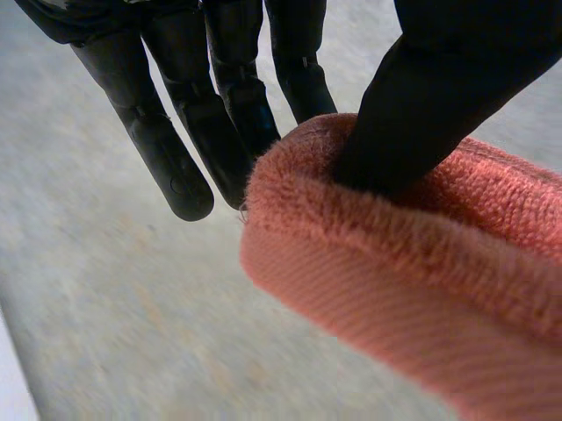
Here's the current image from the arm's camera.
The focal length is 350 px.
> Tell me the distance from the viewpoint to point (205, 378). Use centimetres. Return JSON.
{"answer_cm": 56.9}
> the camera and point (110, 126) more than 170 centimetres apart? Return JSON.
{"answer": false}
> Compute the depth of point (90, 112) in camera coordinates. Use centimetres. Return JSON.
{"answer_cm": 80.9}
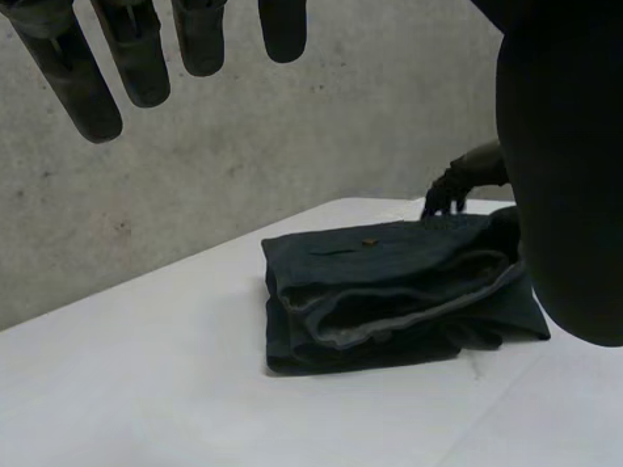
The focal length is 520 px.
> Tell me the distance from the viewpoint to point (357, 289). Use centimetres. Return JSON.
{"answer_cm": 39.5}
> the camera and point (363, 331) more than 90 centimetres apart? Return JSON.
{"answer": false}
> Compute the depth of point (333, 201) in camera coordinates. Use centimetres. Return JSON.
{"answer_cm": 99.7}
